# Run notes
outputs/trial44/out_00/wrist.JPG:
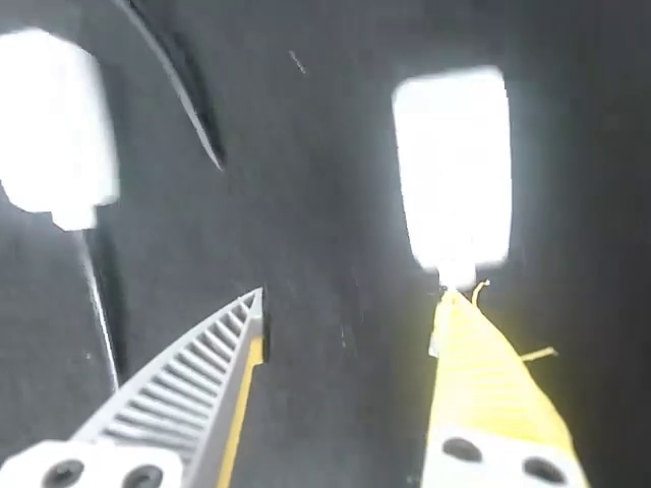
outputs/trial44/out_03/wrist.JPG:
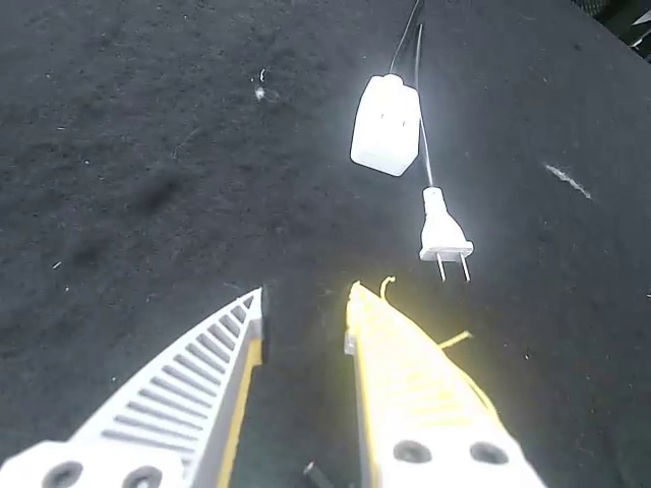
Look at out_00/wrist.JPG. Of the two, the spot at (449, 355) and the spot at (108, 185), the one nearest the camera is the spot at (449, 355).
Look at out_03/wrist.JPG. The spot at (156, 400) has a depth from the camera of 0.089 metres.
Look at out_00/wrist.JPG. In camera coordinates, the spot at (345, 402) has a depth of 0.166 metres.
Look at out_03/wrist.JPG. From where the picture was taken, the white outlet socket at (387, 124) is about 0.230 metres away.
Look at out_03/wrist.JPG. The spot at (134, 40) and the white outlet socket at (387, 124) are 0.137 metres apart.
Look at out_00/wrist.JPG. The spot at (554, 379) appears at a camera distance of 0.160 metres.
